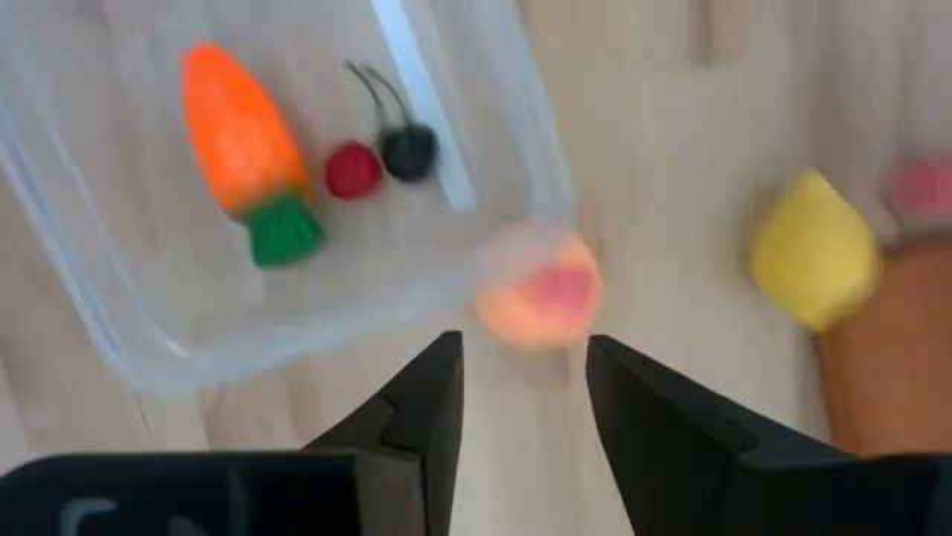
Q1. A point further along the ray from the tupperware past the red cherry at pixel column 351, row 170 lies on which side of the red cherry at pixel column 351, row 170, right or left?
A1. right

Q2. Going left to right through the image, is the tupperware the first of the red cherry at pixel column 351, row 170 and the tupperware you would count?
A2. yes

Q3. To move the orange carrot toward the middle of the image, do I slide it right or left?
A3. right

